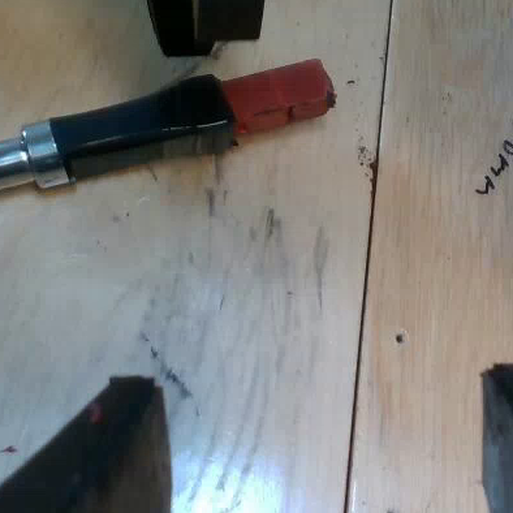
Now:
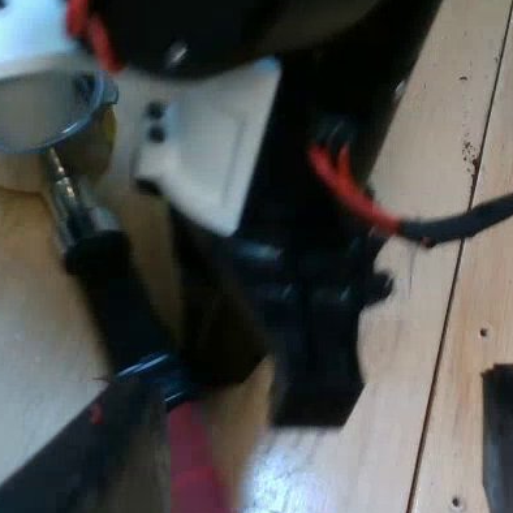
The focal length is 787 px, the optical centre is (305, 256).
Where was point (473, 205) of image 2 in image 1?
[375, 211]
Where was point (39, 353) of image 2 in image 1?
out of view
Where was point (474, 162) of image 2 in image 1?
[371, 165]
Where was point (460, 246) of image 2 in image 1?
[366, 257]
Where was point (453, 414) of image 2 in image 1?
[378, 427]
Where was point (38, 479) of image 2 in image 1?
on the gripper
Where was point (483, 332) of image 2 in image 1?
[399, 338]
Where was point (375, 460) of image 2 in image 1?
[304, 487]
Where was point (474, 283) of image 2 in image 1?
[384, 290]
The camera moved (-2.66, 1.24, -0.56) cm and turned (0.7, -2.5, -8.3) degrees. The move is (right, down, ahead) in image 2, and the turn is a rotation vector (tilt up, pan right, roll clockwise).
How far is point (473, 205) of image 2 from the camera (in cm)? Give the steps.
Same point in image 1: (375, 211)
Lens distortion: small
Without the rotation = (375, 211) rotated by (-0.7, 2.5, 8.3) degrees = (415, 234)
Parallax in x = 415 − 473 = -58 px
Pixels from centre = 415 − 305 = 110 px
Depth = (focal length × move right − pixels from centre × move ahead) ÷ parallax = (787 × (-2.66) − 110 × (-0.56)) ÷ (-58) = (-2093.42 − (-61.6)) ÷ (-58) = -2031.82 ÷ (-58) = 35.0 cm
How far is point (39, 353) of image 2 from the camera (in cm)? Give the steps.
Same point in image 1: out of view, so can't triangulate
Depth by eye ≈ 29.1 cm
